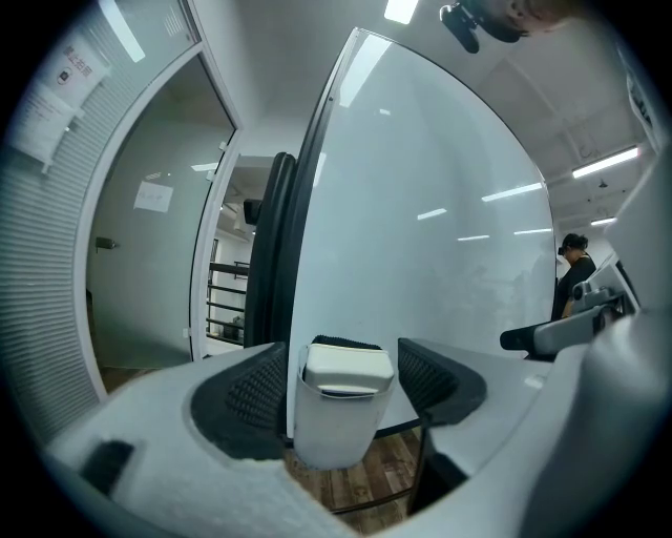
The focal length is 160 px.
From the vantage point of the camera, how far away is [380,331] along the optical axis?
15.6 centimetres

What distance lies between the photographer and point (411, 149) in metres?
0.17

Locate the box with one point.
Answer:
[334,431]

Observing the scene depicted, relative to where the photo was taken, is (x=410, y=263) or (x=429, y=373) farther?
(x=410, y=263)

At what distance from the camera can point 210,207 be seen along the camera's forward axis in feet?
3.63

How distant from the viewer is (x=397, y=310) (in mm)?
161

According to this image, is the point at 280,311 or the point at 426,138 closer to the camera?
the point at 280,311

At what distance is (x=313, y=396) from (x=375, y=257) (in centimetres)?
12.6

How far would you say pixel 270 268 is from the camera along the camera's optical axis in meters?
0.12

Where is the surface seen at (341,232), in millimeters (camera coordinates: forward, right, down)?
(147, 3, -33)

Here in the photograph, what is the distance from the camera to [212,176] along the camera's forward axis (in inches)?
42.12

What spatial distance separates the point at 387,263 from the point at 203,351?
1830 mm

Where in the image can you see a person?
[572,273]

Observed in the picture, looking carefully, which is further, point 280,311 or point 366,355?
point 280,311

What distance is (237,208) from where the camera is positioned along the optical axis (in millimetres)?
3431

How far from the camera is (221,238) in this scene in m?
3.67

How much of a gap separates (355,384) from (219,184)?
67.84 inches

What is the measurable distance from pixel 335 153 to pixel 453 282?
0.688 ft

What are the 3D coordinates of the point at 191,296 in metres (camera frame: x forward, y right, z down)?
(1.069, -1.272, 0.252)

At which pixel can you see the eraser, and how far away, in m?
[348,368], 0.074 m
